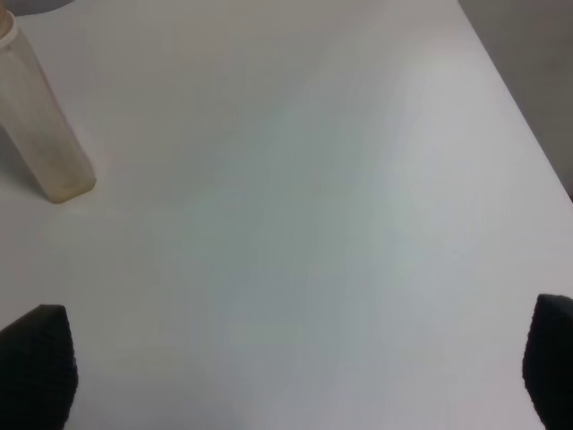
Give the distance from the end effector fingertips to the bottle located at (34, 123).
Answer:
397 mm
